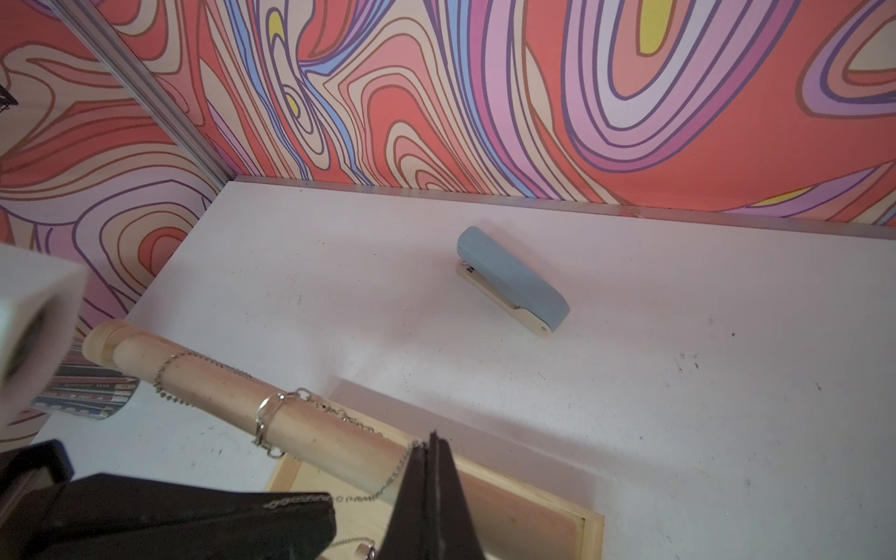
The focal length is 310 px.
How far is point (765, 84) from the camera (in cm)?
31.8
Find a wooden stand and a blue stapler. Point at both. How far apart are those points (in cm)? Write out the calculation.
Wooden stand: pixel (527, 523), depth ≈ 9.7 cm
Blue stapler: pixel (511, 284), depth ≈ 36.0 cm
Gap across the image ≈ 8.9 cm
Depth gap = 36.0 − 9.7 = 26.3 cm
Total distance = √(gap across the image² + depth gap²) = √(8.9² + 26.3²) = 27.8 cm
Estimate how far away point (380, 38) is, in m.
0.388
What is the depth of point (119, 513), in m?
0.093
